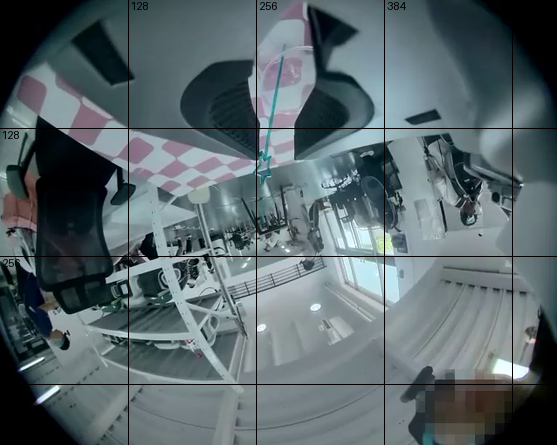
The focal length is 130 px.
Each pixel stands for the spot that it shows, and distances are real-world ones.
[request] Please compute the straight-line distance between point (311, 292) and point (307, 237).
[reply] 4.6 m
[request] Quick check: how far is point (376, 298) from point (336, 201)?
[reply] 4.2 m
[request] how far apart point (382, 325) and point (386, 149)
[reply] 2.9 m
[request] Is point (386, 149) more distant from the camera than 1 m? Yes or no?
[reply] yes
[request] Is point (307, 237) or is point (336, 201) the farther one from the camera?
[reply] point (336, 201)
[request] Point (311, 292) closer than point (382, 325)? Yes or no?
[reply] no
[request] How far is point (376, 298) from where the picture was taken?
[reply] 4.0 m
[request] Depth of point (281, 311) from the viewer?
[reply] 5.3 m
